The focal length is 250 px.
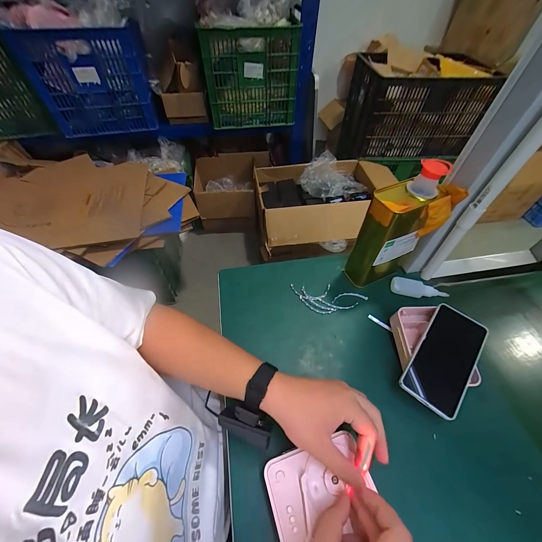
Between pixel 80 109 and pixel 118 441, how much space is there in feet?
4.85

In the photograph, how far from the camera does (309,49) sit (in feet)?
3.61

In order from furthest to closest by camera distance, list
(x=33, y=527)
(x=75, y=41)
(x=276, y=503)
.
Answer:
(x=75, y=41)
(x=276, y=503)
(x=33, y=527)

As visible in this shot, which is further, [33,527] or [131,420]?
[131,420]

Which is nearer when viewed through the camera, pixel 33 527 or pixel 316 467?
pixel 33 527

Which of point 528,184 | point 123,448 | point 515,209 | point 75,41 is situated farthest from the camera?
point 515,209

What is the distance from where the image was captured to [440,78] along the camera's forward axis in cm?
112.6

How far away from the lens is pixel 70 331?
243 millimetres

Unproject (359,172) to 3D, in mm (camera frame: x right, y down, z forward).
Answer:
(528, -590, 1499)

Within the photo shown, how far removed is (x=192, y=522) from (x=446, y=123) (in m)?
1.77

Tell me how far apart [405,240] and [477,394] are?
0.27 metres

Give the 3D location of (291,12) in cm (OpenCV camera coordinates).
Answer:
(9.4, -117.8, 114.2)

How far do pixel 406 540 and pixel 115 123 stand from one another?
163.2cm

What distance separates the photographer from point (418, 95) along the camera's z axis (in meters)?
1.20

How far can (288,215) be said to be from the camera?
3.965 ft

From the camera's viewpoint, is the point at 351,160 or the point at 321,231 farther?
the point at 351,160

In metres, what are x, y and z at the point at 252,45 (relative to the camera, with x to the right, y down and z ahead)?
(-0.079, -0.952, 1.060)

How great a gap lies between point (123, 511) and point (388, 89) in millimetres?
1571

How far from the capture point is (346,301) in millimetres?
501

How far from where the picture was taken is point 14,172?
1.14 m

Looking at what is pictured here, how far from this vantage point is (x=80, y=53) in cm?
100.4

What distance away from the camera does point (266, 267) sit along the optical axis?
1.790ft

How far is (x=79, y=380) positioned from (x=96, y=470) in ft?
0.27
